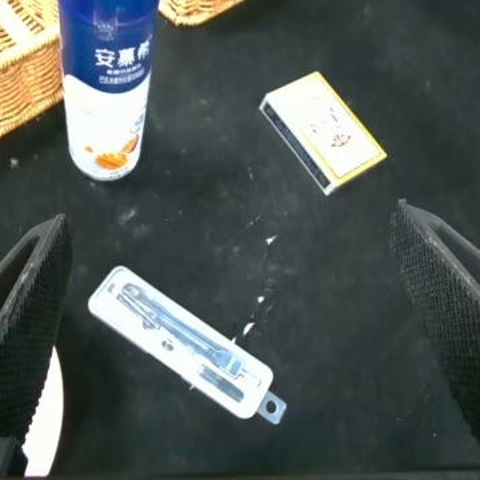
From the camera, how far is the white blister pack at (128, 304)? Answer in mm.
276
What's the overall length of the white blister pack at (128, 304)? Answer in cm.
14.4
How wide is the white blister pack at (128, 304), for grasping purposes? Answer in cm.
3.6
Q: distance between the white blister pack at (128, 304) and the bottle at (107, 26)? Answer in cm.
16.1
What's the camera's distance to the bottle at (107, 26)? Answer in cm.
18.9
